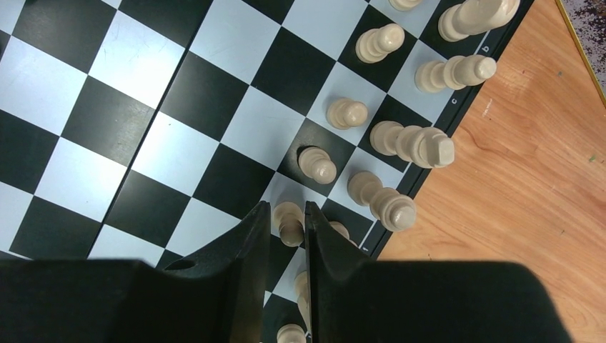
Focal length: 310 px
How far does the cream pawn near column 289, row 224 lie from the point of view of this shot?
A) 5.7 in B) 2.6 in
A
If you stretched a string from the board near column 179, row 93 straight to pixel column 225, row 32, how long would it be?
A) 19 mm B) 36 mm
B
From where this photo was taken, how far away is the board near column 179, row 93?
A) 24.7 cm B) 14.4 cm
B
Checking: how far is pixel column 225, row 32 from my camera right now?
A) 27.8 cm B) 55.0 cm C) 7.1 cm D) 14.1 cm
D
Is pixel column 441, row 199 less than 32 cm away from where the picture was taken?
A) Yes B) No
A
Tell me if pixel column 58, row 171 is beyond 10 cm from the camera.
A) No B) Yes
B
